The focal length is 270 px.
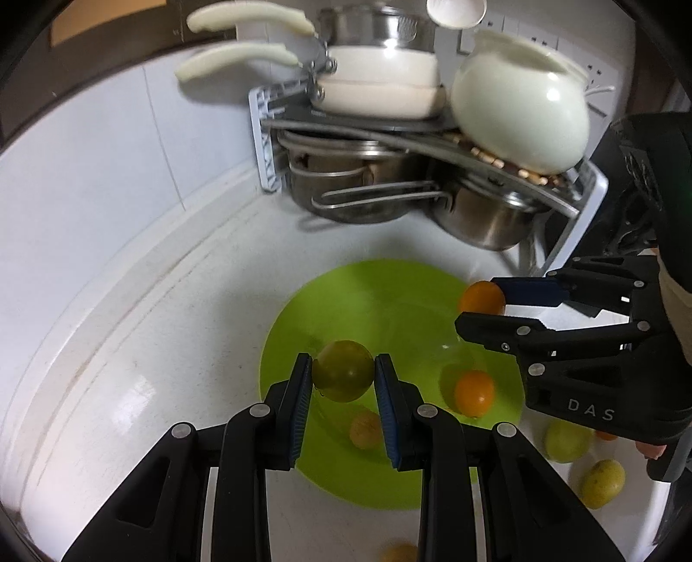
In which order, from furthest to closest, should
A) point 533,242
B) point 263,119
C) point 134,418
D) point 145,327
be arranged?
point 533,242
point 263,119
point 145,327
point 134,418

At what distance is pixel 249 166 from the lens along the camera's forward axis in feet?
1.123

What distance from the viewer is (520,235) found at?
29.8cm

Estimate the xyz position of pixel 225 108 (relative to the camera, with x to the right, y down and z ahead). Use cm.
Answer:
(-15.0, -23.6, 25.5)

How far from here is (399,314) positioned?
24.6 cm

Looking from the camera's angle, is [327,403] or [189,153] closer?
[327,403]

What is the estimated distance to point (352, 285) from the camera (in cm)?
25.4

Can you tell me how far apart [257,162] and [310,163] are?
12.7cm

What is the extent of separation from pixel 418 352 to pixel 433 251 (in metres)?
0.141

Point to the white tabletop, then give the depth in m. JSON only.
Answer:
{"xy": [130, 346], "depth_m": 0.218}

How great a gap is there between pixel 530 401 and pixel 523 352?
0.026m

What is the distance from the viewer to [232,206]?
0.338 m

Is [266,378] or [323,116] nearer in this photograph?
[266,378]

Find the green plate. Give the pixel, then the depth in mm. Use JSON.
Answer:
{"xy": [346, 298], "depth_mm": 249}

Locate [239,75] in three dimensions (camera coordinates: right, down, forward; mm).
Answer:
(-133, -283, 238)

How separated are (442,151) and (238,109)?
26.5 centimetres

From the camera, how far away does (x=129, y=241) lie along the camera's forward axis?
230 mm

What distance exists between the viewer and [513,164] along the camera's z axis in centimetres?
19.3

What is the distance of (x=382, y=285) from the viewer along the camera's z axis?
0.843 ft

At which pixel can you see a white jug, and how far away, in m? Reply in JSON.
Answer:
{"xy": [519, 113], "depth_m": 0.145}

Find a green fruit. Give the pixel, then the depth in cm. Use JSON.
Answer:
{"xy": [343, 376], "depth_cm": 11.1}
